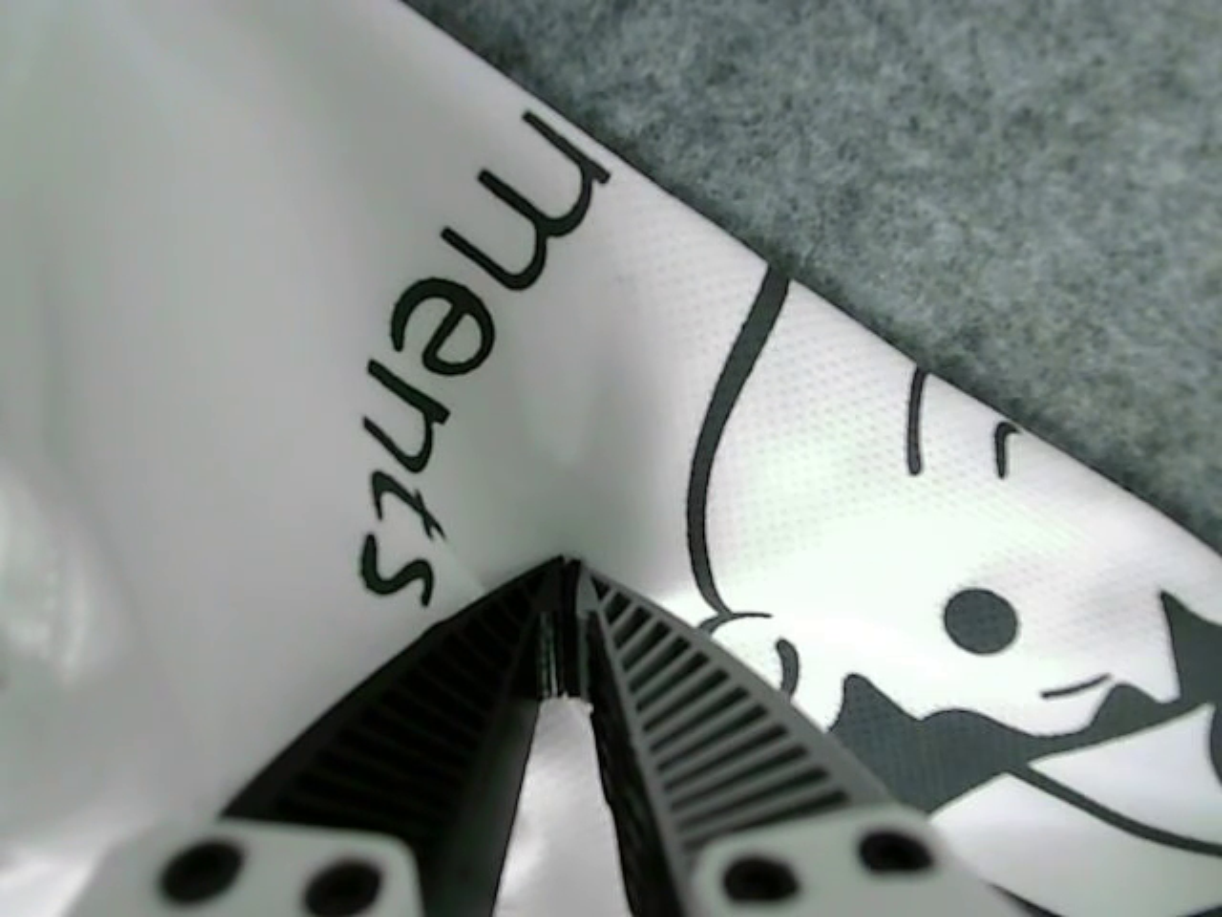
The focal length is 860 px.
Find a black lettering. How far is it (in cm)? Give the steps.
Pixel: (464, 304)
Endpoints: (422, 361), (468, 289)
Size in the image = sqrt((468 - 422)**2 + (361 - 289)**2) = 85 px
Physical size ~ 1.3 cm
Depth = focal length * physical size / size in the image = 860 * 1.3 / 85 = 13.2 cm
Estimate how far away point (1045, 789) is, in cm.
15.1
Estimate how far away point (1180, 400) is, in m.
0.13
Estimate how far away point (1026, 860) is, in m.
0.15
